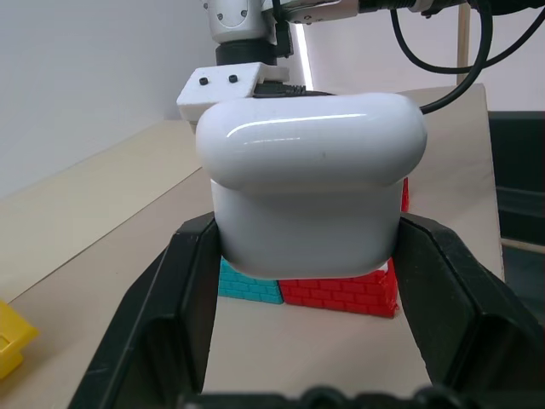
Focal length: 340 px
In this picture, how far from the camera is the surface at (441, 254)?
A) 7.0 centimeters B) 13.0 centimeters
A)
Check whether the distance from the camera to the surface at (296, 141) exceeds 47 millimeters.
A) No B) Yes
B)
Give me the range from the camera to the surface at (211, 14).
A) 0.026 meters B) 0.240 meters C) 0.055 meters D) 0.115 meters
B)
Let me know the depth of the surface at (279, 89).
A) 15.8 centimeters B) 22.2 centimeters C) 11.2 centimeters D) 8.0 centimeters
B)
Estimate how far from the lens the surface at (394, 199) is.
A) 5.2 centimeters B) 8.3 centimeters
B)
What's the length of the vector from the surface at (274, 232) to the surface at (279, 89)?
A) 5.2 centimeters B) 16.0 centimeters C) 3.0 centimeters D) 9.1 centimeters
B)
